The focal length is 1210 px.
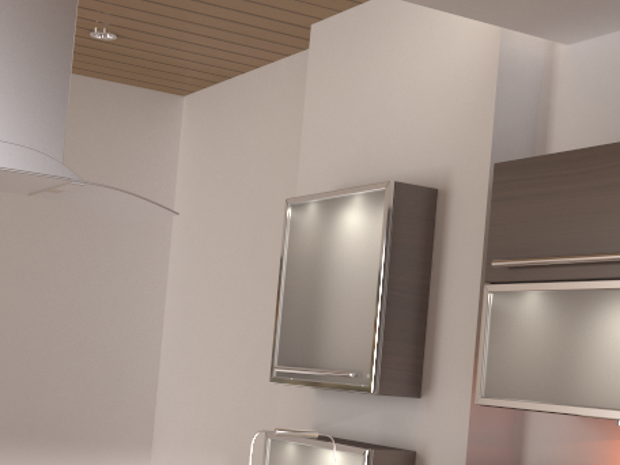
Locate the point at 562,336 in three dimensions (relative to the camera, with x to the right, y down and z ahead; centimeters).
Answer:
(57, 23, 272)

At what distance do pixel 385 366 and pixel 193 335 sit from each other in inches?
74.9

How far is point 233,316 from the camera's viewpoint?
4822 millimetres

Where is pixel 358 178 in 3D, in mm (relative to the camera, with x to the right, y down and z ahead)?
(152, -168, 3860)

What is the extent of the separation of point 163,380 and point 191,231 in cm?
67

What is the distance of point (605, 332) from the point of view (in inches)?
103

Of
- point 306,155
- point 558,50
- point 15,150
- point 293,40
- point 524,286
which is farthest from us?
point 293,40

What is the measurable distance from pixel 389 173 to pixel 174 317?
1895 mm

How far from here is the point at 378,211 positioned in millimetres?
3439

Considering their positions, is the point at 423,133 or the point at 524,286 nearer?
the point at 524,286

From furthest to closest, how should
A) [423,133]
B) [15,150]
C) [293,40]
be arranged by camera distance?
[293,40], [423,133], [15,150]

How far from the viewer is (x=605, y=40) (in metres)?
3.20

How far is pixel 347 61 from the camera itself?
402 centimetres

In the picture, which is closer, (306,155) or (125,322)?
(306,155)

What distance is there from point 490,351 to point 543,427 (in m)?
0.38

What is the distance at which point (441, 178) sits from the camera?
3477mm

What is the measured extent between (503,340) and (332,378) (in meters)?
0.77

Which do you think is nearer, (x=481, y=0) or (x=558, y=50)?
(x=481, y=0)

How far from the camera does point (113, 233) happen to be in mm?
5320

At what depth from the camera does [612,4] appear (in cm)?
296

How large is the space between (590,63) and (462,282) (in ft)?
2.18

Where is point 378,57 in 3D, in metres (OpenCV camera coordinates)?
(0.21, -0.55, 3.86)

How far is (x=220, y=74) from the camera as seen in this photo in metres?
5.07
